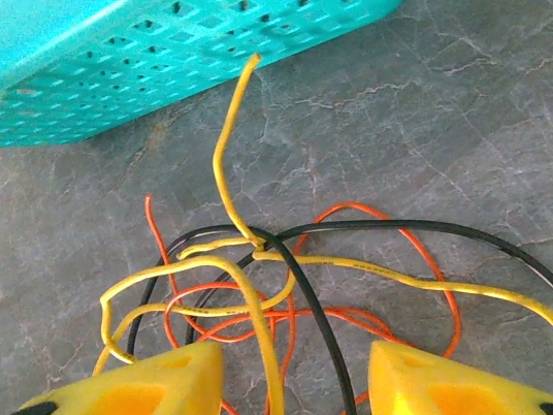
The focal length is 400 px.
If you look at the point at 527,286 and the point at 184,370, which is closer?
the point at 184,370

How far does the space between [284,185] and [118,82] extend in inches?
2.81

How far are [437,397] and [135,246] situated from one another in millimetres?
167

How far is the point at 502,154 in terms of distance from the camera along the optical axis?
127 millimetres

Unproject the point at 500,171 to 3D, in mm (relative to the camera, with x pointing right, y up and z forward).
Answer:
(73, 12, 127)

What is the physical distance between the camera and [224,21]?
0.111 m

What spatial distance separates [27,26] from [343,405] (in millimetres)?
147

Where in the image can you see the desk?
(539, 88)

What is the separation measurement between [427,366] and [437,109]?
0.309 ft

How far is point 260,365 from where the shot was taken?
0.166 meters

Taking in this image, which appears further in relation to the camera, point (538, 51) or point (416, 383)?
point (538, 51)

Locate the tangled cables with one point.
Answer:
(305, 288)

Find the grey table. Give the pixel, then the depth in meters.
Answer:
[497,119], 0.128 meters

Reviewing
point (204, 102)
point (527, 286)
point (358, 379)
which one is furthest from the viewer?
point (204, 102)

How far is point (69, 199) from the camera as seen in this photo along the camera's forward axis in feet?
0.756

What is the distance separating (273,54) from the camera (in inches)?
5.99

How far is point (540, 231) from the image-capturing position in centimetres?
12.1

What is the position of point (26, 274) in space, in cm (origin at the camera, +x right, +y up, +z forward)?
(-14.9, -4.0, 24.6)

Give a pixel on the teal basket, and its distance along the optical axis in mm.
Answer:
(116,57), 117 mm

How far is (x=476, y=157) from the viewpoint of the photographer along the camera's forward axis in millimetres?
131

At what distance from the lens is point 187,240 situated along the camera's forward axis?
0.605 ft
